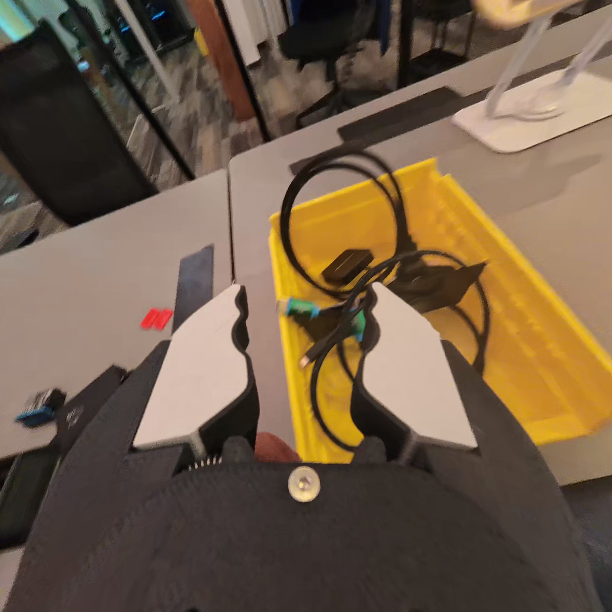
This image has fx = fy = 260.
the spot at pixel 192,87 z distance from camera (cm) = 340
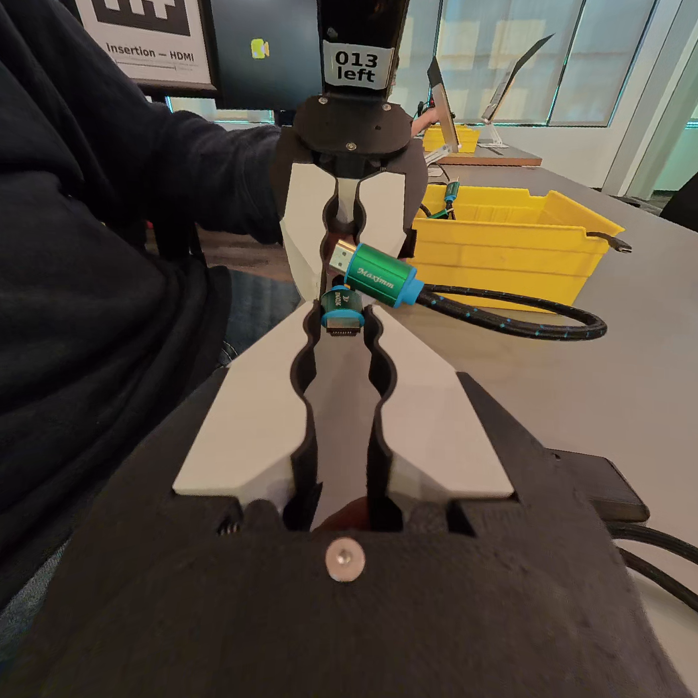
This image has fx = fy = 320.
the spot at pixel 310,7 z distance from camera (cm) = 271
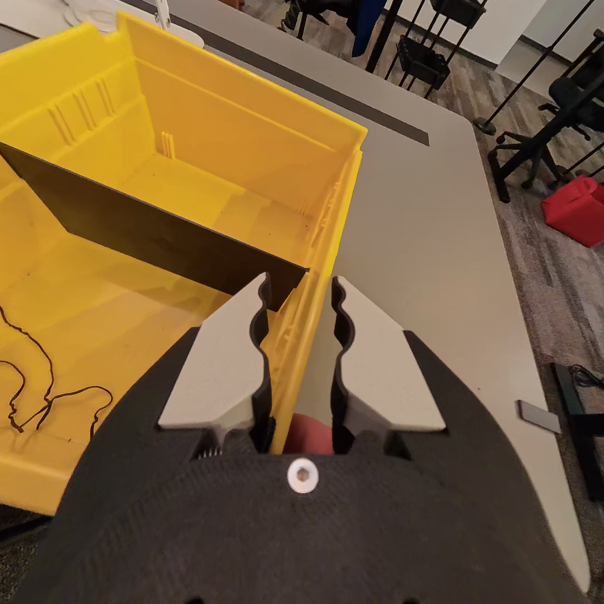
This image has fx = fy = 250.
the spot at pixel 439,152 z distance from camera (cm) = 46
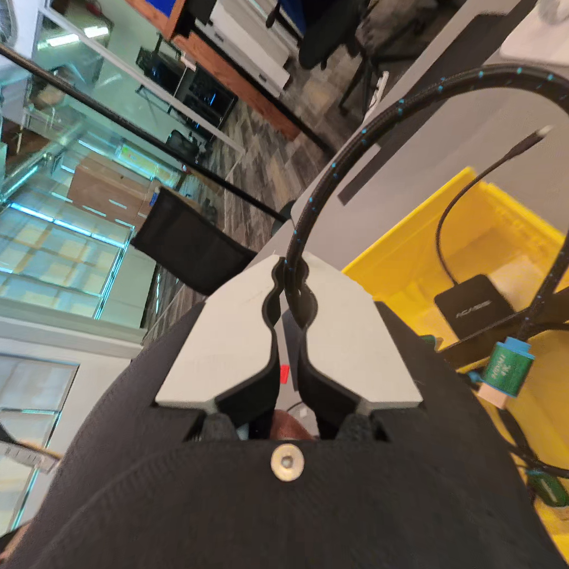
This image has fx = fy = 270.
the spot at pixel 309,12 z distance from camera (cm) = 164
